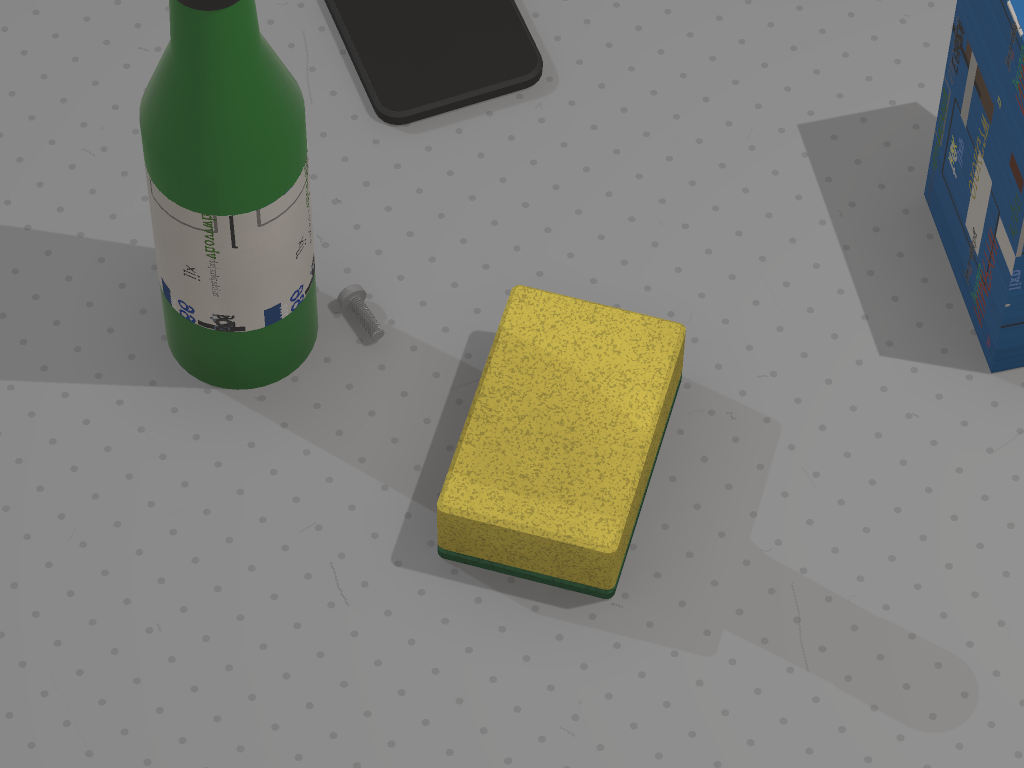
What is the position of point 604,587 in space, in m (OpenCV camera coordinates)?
(0.034, 0.076, 1.384)

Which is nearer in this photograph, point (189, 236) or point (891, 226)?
point (189, 236)

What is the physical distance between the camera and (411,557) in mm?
1401

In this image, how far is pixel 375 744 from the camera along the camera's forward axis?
1.357 metres

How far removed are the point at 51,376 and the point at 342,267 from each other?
124mm

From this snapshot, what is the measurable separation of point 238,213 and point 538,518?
0.157 m

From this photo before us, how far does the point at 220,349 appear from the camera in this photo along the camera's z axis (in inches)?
55.88

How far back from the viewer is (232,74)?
1.302m

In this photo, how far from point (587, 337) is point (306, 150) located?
0.444 feet

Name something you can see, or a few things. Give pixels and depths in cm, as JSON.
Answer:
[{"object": "bolt", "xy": [360, 310], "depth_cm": 145.3}]

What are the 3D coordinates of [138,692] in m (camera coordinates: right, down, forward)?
(-0.138, 0.114, 1.368)

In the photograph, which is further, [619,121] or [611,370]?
[619,121]

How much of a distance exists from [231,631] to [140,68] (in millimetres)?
270

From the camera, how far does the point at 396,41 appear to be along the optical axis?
1527 mm

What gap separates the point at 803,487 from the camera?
1.420m

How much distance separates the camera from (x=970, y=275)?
1.450 metres

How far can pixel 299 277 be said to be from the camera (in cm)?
140.2
